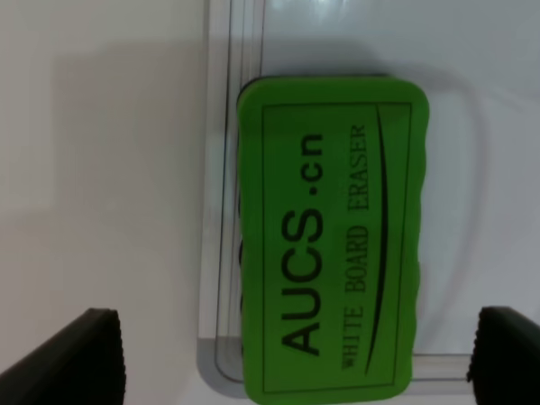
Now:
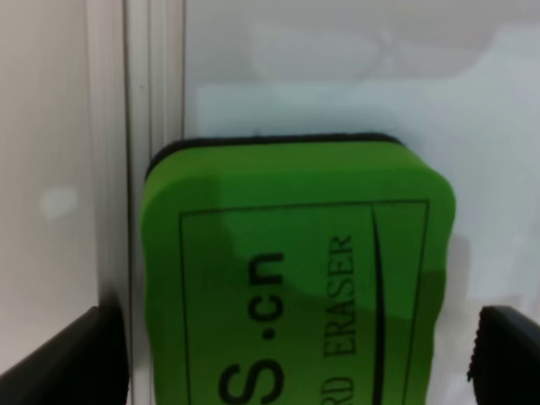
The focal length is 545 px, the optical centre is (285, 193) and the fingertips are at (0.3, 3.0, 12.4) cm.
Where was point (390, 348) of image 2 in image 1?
[391, 206]
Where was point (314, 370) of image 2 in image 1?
[342, 219]
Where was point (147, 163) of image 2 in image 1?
[238, 91]
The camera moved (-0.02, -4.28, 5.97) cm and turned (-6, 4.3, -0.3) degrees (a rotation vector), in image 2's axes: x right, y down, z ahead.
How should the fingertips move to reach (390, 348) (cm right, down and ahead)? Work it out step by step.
In image 1: (391, 206)
Lens distortion: small
Corrected for the turn = (391, 206) rotated by (6, -4.3, 0.3) degrees = (349, 149)
Disparity in y = 149 - 348 = -199 px
Pixels from centre = 149 - 193 = -44 px
Depth = (focal length · move down - pixels from centre · move ahead) / disparity = (545 · (-4.28) - (-44) · 5.97) / (-199) = (-2332.6 - (-262.68)) / (-199) = -2069.92 / (-199) = 10.4 cm
Right of the camera = (x - centre x) · depth / focal length = (390 - 285) · 10.4 / 545 = 2.0 cm
Down from the camera = (y - centre y) · depth / focal length = (348 - 193) · 10.4 / 545 = 3.0 cm
From the fingertips = (right, down, depth) - fingertips = (2.0, 3.0, 10.4) - (0.3, 3.0, 12.4) = (1.7, 0.0, -2.0) cm
Between the fingers? yes
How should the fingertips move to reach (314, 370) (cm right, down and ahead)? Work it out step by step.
In image 1: (342, 219)
Lens distortion: small
Corrected for the turn = (342, 219) rotated by (6, -4.3, 0.3) degrees = (301, 162)
Disparity in y = 162 - 370 = -208 px
Pixels from centre = 162 - 193 = -31 px
Depth = (focal length · move down - pixels from centre · move ahead) / disparity = (545 · (-4.28) - (-31) · 5.97) / (-208) = (-2332.6 - (-185.07)) / (-208) = -2147.53 / (-208) = 10.3 cm
Right of the camera = (x - centre x) · depth / focal length = (314 - 285) · 10.3 / 545 = 0.5 cm
Down from the camera = (y - centre y) · depth / focal length = (370 - 193) · 10.3 / 545 = 3.3 cm
From the fingertips = (right, down, depth) - fingertips = (0.5, 3.3, 10.3) - (0.3, 3.0, 12.4) = (0.2, 0.3, -2.1) cm
Between the fingers? yes
